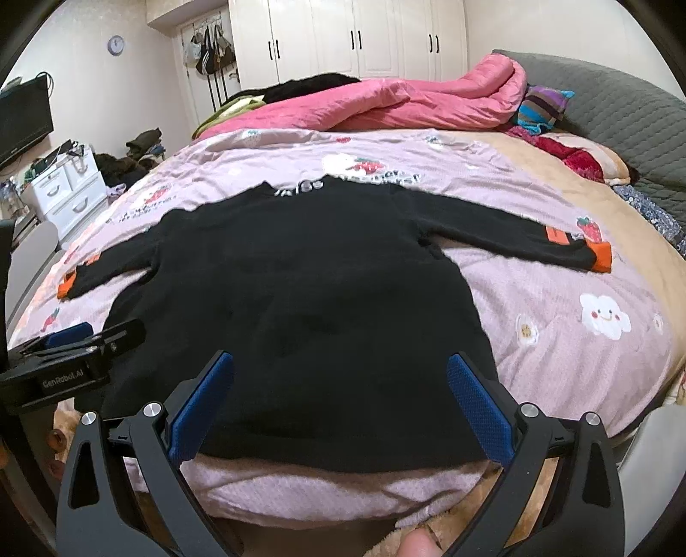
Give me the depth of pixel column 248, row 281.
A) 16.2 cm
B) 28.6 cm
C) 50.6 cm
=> B) 28.6 cm
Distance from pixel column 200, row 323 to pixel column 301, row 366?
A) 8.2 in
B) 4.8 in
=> B) 4.8 in
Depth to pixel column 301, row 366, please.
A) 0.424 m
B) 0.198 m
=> B) 0.198 m
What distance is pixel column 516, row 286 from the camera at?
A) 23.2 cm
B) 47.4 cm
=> A) 23.2 cm
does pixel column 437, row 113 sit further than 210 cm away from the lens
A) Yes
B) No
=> B) No
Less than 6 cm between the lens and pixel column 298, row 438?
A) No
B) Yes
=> A) No
